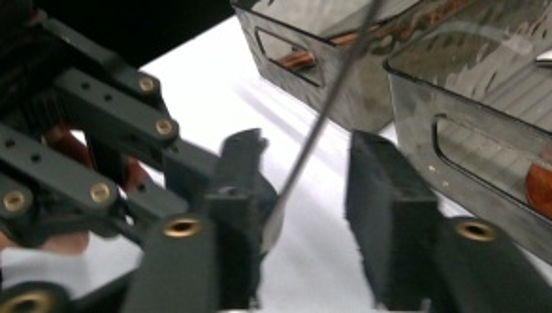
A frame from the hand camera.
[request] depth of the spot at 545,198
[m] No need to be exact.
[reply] Approximately 0.20 m.
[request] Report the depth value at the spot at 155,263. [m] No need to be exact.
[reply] Approximately 0.07 m.
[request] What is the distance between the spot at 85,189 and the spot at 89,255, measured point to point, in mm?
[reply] Approximately 182 mm.
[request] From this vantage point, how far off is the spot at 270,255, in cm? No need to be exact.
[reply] Approximately 24 cm.
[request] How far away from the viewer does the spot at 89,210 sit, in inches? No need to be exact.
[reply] Approximately 5 in.
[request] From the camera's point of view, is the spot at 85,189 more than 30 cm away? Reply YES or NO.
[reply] NO.
